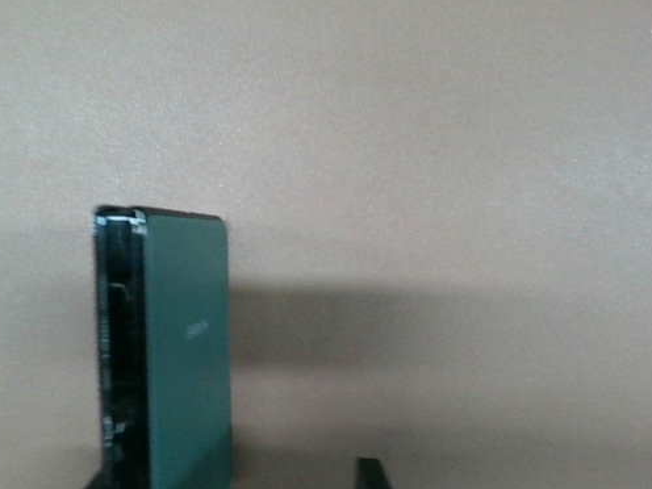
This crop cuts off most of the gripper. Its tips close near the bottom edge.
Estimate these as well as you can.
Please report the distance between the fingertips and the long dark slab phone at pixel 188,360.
The gap is 5.1 centimeters.
